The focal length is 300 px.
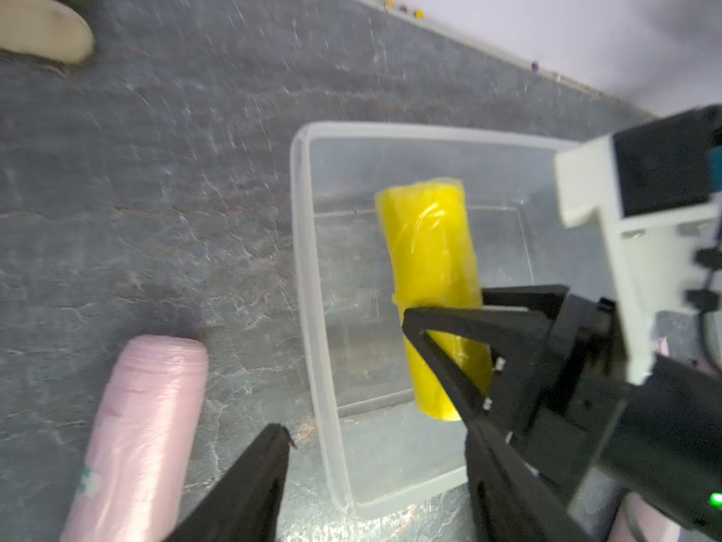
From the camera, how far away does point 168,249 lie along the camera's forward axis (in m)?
0.212

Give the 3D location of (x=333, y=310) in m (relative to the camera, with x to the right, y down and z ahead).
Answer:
(-0.022, 0.030, 0.250)

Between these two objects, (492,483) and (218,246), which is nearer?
(492,483)

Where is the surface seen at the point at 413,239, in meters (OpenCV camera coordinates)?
(0.030, -0.017, 0.170)

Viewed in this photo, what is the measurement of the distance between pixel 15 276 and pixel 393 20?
361 millimetres

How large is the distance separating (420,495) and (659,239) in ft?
0.792

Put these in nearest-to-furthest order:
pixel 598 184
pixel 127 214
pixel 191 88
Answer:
pixel 598 184, pixel 127 214, pixel 191 88

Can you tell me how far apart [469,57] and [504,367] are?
0.353m

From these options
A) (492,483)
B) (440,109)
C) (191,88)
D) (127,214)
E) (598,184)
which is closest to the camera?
(492,483)

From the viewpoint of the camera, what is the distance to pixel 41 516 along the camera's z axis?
0.576 ft

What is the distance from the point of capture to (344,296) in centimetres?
25.5

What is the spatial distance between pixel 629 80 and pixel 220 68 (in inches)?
22.18

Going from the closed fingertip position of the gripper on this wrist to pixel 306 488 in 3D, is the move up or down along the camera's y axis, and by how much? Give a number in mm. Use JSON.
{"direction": "down", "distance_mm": 100}

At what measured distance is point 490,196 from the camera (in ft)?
1.079

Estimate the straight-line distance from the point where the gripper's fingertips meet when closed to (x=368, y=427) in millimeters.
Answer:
169

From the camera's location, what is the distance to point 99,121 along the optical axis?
0.676 feet

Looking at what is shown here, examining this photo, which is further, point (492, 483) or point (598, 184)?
point (598, 184)

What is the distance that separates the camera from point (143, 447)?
157mm

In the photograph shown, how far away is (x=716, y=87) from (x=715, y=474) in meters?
0.667

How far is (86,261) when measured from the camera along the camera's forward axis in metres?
0.195

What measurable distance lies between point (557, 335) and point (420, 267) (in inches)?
2.84

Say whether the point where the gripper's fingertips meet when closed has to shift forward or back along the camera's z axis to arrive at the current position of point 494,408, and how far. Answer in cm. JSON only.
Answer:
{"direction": "forward", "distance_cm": 3.2}

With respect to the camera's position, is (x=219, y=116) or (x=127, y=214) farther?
(x=219, y=116)

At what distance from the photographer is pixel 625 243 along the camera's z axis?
0.113 meters

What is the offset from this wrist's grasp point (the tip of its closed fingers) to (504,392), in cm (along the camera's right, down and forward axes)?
(5.6, -0.2, 2.9)

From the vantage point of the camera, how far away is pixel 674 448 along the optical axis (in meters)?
0.099

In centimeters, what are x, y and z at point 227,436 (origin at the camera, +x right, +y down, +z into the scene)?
(-9.1, 10.6, 21.2)
